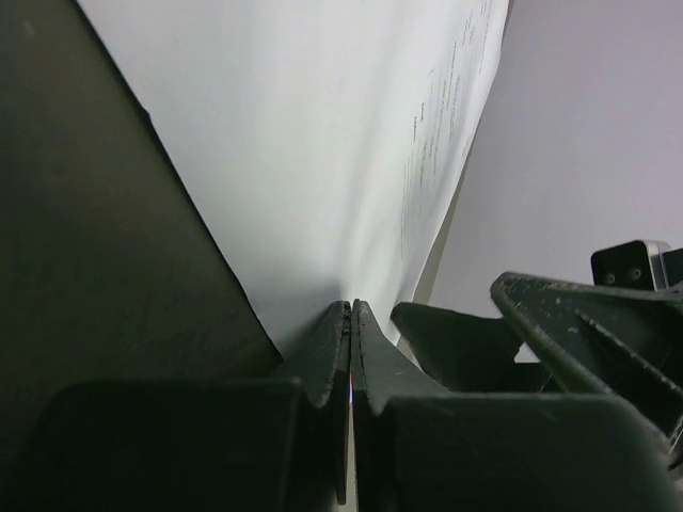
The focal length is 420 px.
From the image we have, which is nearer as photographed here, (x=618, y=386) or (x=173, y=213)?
(x=173, y=213)

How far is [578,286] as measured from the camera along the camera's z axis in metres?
0.163

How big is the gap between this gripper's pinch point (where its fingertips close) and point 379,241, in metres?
0.047

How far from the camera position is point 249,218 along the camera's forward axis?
0.087 metres

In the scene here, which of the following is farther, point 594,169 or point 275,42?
point 594,169

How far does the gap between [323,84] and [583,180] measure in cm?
35.5

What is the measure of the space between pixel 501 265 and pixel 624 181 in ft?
0.422

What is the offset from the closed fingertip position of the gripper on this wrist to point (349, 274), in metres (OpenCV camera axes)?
(0.002, -0.013, 0.009)

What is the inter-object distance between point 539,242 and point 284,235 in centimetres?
35.6

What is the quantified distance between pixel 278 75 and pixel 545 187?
366 mm

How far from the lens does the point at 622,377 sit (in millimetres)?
153

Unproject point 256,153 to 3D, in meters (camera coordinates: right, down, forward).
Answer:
(-0.017, -0.021, 0.083)

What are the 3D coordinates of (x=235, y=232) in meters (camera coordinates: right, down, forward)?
(-0.021, -0.006, 0.085)

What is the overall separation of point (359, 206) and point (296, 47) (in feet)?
0.223

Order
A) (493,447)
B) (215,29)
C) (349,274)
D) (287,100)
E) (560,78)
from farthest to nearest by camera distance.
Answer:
1. (560,78)
2. (349,274)
3. (287,100)
4. (215,29)
5. (493,447)

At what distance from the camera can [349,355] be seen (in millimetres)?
100

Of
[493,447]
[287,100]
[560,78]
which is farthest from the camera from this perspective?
[560,78]

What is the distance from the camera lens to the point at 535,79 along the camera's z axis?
0.372 m

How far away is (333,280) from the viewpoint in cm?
14.3

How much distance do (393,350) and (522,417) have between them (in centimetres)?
6.5

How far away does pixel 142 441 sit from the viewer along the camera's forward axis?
3.2 cm

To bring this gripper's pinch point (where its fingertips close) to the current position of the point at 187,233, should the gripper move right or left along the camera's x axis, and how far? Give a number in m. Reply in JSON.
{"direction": "left", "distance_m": 0.028}

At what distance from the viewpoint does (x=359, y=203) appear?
0.146 m

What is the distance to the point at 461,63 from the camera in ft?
0.794

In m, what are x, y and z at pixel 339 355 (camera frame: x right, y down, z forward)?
(0.000, 0.022, 0.096)

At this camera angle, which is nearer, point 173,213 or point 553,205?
point 173,213

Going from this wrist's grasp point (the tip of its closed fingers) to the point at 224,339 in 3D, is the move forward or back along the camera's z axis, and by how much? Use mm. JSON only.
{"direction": "back", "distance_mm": 55}
